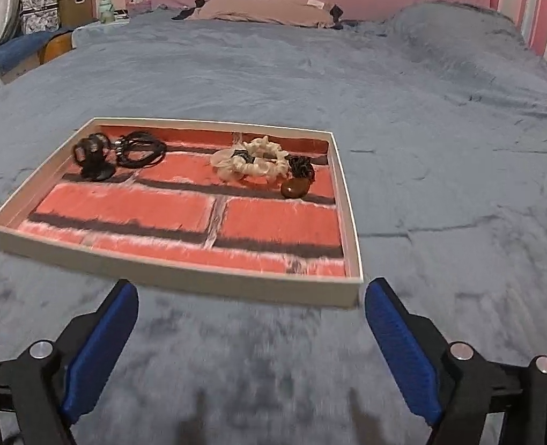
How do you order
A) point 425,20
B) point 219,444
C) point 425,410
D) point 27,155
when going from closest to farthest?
point 425,410 → point 219,444 → point 27,155 → point 425,20

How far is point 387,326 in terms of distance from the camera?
10.0 cm

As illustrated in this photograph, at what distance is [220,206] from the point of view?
1.088ft

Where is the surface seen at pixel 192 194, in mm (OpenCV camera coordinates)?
(-85, -29, 341)

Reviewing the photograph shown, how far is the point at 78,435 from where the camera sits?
0.149m

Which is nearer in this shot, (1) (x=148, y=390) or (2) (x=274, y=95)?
(1) (x=148, y=390)

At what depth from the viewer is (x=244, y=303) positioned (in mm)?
247

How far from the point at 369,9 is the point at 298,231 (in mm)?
1693

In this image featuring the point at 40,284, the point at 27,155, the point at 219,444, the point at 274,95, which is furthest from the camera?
the point at 274,95

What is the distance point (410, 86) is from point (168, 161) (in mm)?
638

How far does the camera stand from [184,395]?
0.187 m

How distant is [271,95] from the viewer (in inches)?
22.75

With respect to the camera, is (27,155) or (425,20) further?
(425,20)

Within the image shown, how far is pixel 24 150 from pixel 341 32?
1.288 metres

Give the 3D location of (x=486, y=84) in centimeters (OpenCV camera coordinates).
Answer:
(53.2, -32.2, 64.1)

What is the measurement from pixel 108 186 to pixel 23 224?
0.108 meters

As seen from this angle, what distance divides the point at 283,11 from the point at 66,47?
4.242ft

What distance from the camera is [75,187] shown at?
0.332 metres

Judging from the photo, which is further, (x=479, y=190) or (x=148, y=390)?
(x=479, y=190)

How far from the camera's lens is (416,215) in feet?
1.137

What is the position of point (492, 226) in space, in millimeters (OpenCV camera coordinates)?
(260, 10, 331)

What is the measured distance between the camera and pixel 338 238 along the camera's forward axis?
0.308m

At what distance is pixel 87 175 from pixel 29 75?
0.685 metres
